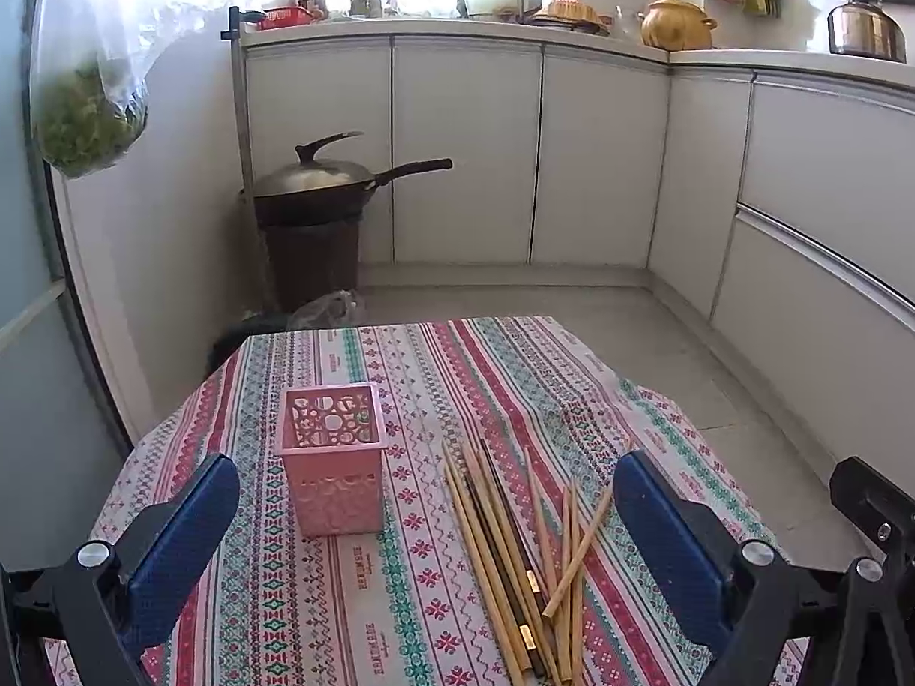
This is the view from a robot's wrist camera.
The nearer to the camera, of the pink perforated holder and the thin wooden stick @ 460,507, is the pink perforated holder.
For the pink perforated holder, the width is 6.9 centimetres.
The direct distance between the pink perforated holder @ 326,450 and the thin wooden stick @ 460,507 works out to 14.0 centimetres.
